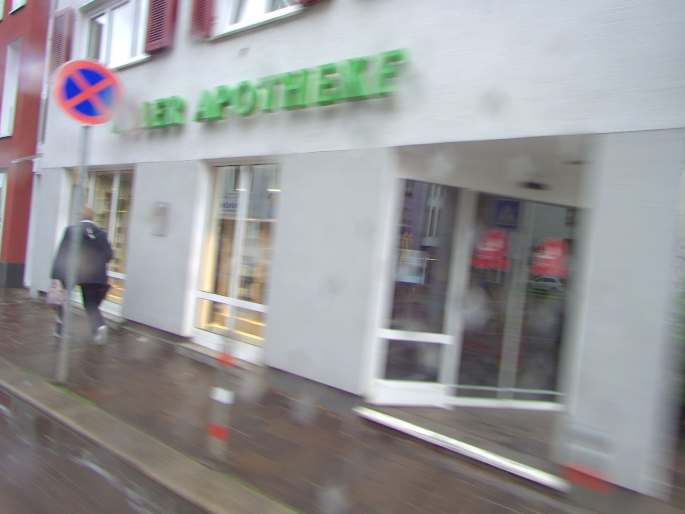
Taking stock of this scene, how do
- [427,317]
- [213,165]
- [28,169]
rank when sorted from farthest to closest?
[28,169], [427,317], [213,165]

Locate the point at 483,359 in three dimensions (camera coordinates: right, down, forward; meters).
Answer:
(2.18, 1.52, 6.41)

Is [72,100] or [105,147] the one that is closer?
[72,100]

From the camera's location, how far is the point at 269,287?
14.9ft

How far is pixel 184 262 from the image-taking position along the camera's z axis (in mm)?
5471

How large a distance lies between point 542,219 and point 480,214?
1.15 m

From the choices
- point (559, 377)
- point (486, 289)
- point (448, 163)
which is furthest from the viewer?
point (486, 289)

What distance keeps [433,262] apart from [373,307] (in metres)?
5.62

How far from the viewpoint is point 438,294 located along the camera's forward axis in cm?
732

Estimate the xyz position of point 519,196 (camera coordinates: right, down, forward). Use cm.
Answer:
(178, -58, 421)

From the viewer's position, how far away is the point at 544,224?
7793 millimetres

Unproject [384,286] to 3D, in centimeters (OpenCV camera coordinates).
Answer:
(40, 26, 391)

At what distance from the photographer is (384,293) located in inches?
154

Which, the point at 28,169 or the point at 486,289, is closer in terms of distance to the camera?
the point at 486,289

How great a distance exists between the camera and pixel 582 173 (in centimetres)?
397

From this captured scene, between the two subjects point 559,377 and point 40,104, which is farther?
point 40,104

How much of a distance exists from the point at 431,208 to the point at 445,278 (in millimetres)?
2379

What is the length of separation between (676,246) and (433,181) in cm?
199

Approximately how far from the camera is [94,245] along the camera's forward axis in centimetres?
550

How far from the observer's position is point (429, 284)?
769 cm

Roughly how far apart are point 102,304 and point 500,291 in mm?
5839

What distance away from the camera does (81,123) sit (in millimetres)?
3992

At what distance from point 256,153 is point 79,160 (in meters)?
4.36
